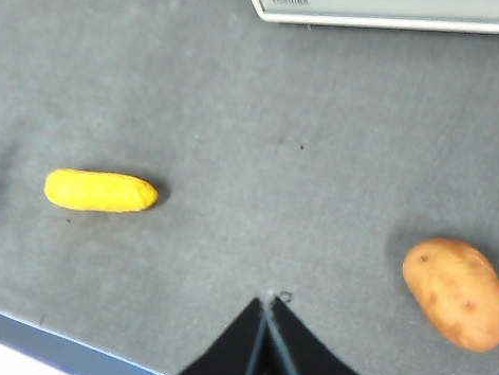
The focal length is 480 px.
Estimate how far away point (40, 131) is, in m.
0.603
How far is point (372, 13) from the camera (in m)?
0.472
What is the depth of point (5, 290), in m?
0.536
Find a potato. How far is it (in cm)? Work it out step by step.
Pixel: (451, 279)
Edges: (427, 240), (494, 345)
Size in the image = √((494 − 427)² + (345 − 240)²) = 125 px
Actual size ≈ 8.9 cm
Depth = focal length × actual size ÷ size in the image = 480 × 8.9 ÷ 125 = 34.2 cm
